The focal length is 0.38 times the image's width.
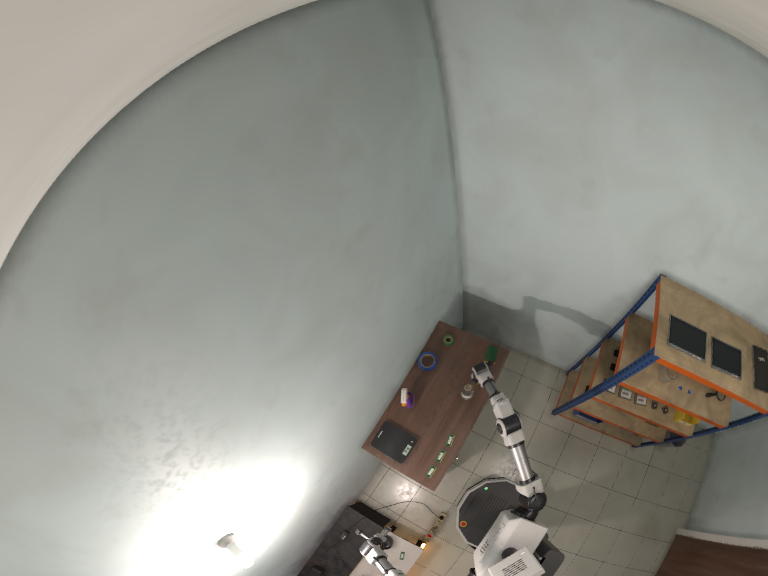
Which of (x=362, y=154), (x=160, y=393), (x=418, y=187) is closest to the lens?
(x=160, y=393)

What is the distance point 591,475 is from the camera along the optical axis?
1.594m

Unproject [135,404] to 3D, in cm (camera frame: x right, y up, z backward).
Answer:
(-46.6, -21.9, -38.3)

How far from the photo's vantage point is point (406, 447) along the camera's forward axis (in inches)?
55.98

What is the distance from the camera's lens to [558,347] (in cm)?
191.0

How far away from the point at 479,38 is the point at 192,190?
35.77 inches

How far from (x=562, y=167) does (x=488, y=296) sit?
1.166 m

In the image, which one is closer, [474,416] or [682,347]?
[682,347]

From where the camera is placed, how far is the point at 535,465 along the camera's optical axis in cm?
179.8

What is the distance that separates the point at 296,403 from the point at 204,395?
352 mm

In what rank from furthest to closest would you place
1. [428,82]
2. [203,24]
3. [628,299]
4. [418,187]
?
[628,299] > [418,187] > [428,82] > [203,24]

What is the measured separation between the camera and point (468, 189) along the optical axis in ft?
4.146

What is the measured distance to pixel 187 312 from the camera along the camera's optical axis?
44.9 centimetres

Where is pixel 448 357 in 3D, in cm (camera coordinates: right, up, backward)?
(37.6, -40.5, -165.6)

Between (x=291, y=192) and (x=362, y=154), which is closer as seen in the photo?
(x=291, y=192)

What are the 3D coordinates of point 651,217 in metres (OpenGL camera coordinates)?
(1.000, 0.263, -0.756)

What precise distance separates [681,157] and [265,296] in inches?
50.04

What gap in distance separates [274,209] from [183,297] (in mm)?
244

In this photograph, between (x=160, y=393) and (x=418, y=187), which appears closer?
(x=160, y=393)

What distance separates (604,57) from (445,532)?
2.812 meters

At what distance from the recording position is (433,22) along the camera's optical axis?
0.672 meters

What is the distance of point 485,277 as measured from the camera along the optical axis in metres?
1.770

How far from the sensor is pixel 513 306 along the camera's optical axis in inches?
72.66
